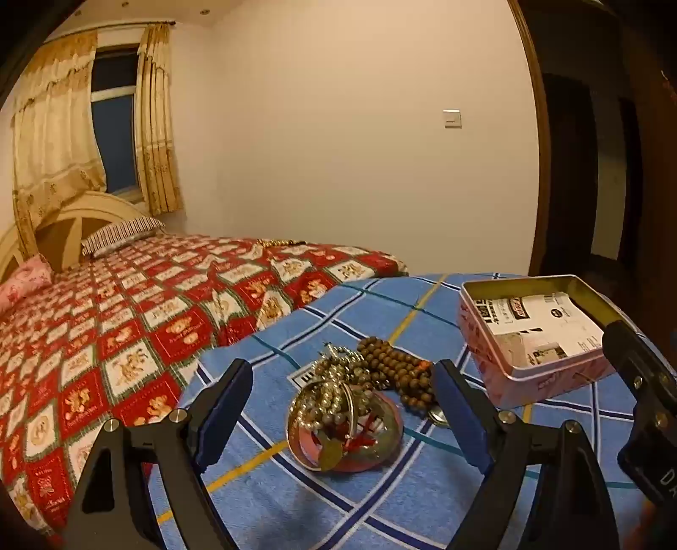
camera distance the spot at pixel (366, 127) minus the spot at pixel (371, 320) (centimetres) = 89.7
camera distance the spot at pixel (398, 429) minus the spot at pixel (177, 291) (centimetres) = -28.1
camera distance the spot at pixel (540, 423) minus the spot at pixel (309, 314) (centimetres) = -16.2
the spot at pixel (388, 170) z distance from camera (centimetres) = 125.6
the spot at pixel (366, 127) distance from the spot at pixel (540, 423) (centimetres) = 144.6
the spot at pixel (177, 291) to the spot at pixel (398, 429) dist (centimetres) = 46.1
